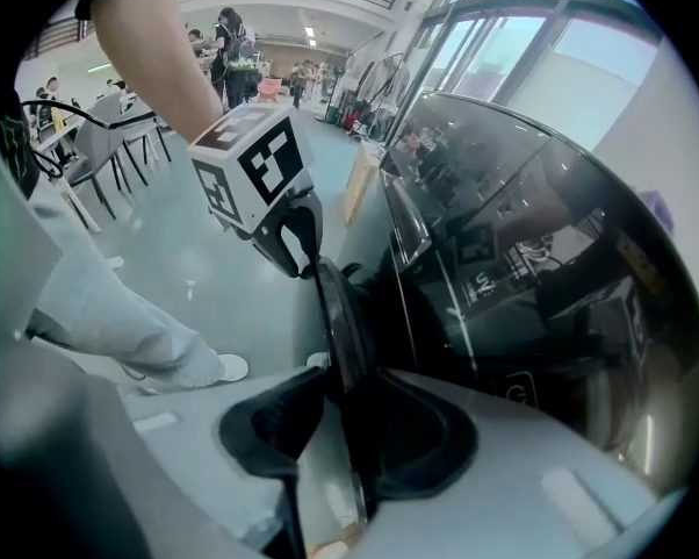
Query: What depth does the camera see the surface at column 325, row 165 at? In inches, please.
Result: 66.5 inches.
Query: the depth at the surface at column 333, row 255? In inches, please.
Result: 43.9 inches.
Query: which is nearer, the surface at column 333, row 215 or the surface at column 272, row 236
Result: The surface at column 272, row 236.
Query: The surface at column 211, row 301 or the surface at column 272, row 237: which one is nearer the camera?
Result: The surface at column 272, row 237.
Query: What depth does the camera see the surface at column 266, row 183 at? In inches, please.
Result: 4.6 inches.
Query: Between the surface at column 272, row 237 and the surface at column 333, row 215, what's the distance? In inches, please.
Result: 47.3 inches.
